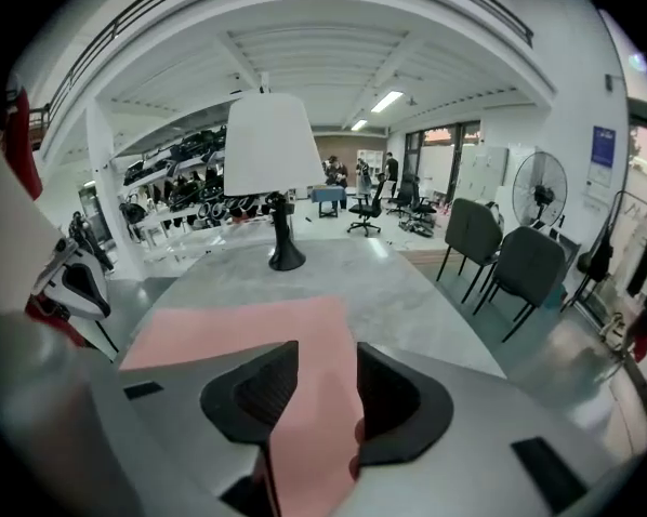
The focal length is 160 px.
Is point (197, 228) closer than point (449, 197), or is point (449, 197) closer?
point (197, 228)

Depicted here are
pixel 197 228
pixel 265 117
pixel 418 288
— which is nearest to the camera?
pixel 265 117

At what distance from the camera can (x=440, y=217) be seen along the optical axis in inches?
119.29

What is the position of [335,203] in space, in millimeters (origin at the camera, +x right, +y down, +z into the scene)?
(317, -1414, 4099)

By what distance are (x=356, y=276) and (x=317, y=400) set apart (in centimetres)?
26.1

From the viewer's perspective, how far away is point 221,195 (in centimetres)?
124.7

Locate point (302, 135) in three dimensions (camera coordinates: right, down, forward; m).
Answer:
(-0.039, -0.220, 0.253)

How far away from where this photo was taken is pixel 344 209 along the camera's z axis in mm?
4649

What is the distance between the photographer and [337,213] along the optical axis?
4.131m

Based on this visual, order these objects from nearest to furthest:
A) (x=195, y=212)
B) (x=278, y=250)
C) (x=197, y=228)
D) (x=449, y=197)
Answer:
(x=278, y=250) < (x=195, y=212) < (x=197, y=228) < (x=449, y=197)

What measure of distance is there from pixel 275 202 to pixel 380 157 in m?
6.428

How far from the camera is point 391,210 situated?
4442 mm

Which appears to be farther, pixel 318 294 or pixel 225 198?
pixel 225 198

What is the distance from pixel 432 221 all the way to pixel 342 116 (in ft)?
13.549

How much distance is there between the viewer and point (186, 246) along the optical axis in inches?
62.30

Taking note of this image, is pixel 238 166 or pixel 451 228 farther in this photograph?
pixel 451 228

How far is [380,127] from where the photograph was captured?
4.773m

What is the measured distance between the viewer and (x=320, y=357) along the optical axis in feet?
0.687

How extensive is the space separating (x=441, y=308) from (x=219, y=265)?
1.856ft

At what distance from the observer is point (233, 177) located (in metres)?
0.260

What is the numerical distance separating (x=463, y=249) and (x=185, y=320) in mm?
1532

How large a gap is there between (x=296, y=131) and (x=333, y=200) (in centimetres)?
362.6

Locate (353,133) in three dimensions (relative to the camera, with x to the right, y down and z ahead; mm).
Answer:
(1023, -4425, 4921)
